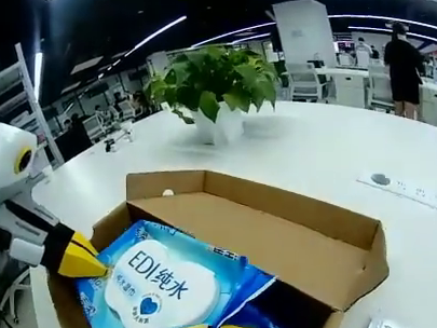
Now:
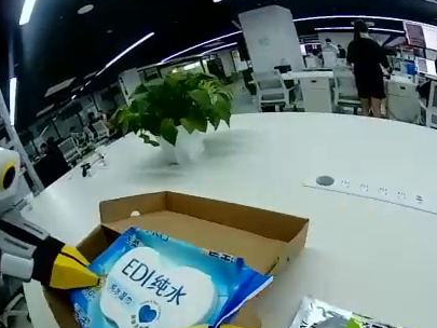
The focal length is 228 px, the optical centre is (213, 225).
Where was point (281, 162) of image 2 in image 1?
[330, 153]
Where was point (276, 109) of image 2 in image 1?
[308, 103]
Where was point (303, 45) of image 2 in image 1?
[336, 43]
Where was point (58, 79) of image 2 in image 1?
[86, 56]
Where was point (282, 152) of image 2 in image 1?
[330, 143]
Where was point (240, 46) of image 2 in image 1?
[272, 37]
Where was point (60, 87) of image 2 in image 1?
[88, 65]
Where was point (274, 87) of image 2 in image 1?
[307, 81]
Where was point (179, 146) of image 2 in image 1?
[218, 124]
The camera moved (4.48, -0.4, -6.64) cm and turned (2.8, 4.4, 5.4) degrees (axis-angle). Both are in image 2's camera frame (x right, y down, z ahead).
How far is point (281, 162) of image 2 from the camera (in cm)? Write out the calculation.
In image 1: (330, 153)
Lens distortion: too large to triangulate
Estimated depth ≈ 54.2 cm
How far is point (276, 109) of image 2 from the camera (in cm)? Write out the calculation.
In image 1: (308, 103)
Lens distortion: too large to triangulate
Estimated depth ≈ 305.1 cm
